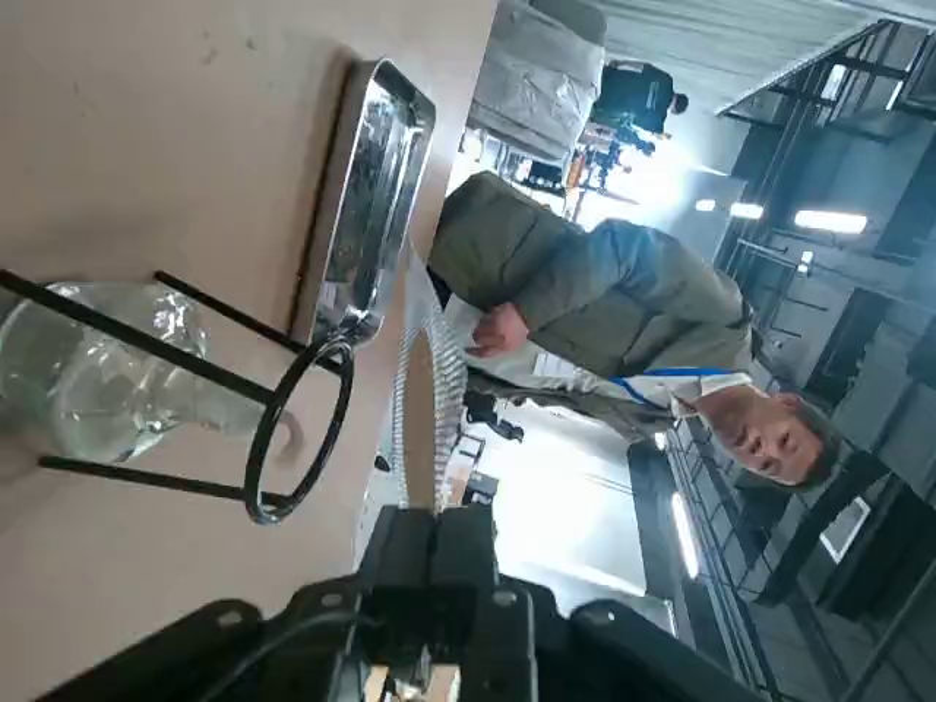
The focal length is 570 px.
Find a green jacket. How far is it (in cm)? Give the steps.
Pixel: (619, 300)
Edges: (570, 360), (617, 220)
Size in pixels = √((617 − 570)² + (360 − 220)²) = 148 px
Actual size ≈ 27.1 cm
Distance from the camera = focal length × actual size / size in pixels = 570 × 27.1 / 148 = 104.4 cm
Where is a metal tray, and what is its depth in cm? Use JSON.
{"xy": [378, 154], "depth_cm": 53.5}
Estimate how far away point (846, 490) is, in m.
3.949
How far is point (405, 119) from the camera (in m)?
0.568
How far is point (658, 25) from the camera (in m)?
4.329
